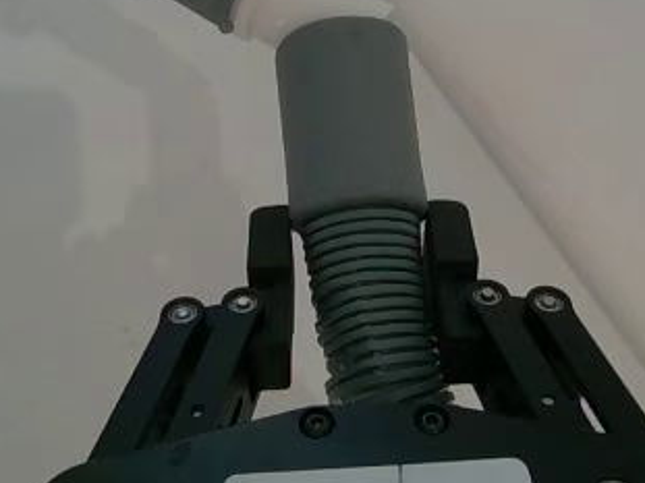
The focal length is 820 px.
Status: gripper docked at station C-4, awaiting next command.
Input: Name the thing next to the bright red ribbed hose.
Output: The ribbed hose is dark grey-green, not red; a black gripper jaw is beside it.
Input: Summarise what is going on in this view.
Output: A black two-jaw gripper has a flexible ribbed hose with a smooth grey end piece between its jaws. Behind it is a pale, mostly bare surface with faint shadows.
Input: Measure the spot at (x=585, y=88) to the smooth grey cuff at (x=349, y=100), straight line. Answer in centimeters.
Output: 25.3
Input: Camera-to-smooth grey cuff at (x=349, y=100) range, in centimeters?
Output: 15.9
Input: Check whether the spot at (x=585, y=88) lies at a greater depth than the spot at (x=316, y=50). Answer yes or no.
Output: Yes.
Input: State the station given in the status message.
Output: Station C-4.
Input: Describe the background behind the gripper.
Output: It is a plain, pale surface with soft shadows across it.
